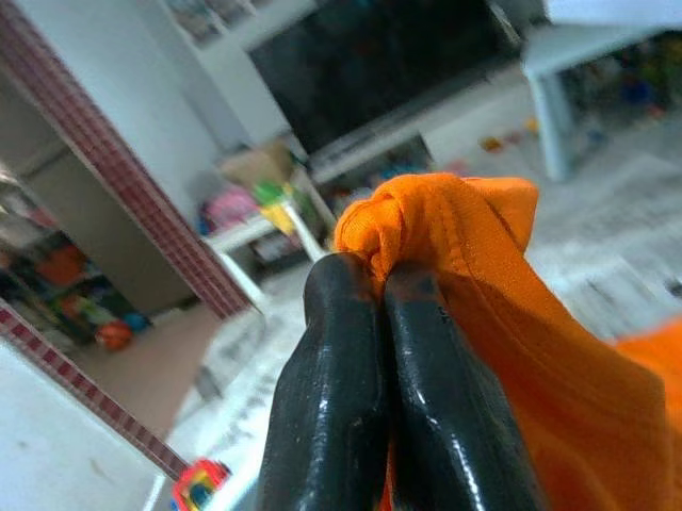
Question: Is the surface at (x=442, y=350) nearer the camera than the surface at (x=488, y=250) is?
Answer: yep

Question: Compute the norm of the vector from the surface at (x=649, y=473) to the surface at (x=648, y=398). Reply in plain English.
Answer: Around 1.9 cm.

Question: How far back from the lens is the surface at (x=649, y=473)? Reply in plain English.
Answer: 10.5 cm, roughly.

Question: The surface at (x=195, y=495) vs the surface at (x=326, y=263), which is nearer the lens? Reply in plain English.
Answer: Should be the surface at (x=326, y=263).

Question: Camera-to-surface at (x=648, y=398) range? Reply in plain English.
Answer: 10.4 cm from the camera.

Question: does the camera sit more than 5.9 cm from the surface at (x=651, y=424)
Answer: yep

